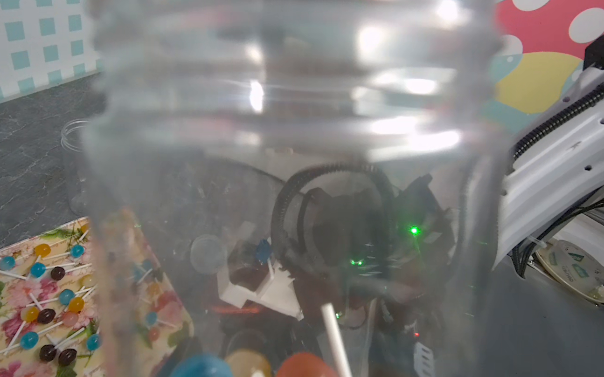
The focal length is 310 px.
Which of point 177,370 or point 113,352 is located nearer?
point 177,370

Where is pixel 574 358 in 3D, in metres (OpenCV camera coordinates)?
(0.462, 0.270, 0.571)

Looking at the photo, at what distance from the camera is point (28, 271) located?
33.8cm

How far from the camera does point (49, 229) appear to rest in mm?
388

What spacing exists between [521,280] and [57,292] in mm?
804

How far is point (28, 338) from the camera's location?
0.291m

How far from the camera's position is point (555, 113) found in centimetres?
32.6

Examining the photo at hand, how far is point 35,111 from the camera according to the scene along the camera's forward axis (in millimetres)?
523

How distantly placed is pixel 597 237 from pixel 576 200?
80.8cm

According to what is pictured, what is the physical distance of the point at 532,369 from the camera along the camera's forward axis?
520mm

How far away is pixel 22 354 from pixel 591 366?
0.818 m

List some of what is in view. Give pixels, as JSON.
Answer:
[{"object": "jar", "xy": [290, 102]}]

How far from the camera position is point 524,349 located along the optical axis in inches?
21.44

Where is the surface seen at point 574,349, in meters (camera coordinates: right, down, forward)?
(0.474, 0.263, 0.586)

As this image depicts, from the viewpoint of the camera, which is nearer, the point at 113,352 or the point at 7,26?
the point at 113,352

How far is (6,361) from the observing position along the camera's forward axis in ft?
0.920

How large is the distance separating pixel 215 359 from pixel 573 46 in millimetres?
703

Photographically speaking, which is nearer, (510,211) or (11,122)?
(510,211)
